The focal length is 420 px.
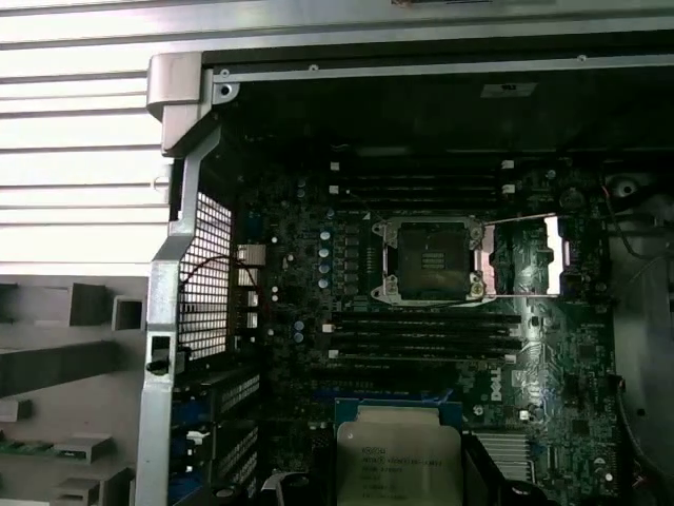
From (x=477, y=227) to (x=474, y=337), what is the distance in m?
0.091

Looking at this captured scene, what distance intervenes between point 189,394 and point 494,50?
252 mm

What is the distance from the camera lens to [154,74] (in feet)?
0.770

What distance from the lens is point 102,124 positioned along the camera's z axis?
413 millimetres

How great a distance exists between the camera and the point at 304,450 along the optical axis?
346mm

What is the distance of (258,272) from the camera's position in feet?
1.134

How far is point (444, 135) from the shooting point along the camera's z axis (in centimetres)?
31.3

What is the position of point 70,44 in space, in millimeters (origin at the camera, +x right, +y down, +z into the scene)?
(-276, -223, 428)

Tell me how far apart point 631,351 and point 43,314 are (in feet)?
1.715

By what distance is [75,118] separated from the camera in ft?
1.373

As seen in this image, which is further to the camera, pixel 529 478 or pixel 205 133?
pixel 529 478

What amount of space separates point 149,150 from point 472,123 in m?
0.300

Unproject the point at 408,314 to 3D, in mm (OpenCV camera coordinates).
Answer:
(60, 46, 347)

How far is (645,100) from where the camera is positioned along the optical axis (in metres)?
0.246

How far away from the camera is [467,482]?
13.1cm

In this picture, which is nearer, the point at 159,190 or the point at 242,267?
the point at 242,267

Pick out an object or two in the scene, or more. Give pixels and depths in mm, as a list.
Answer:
- cpu (396,459): 139 mm

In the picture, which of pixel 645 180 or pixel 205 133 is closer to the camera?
pixel 205 133
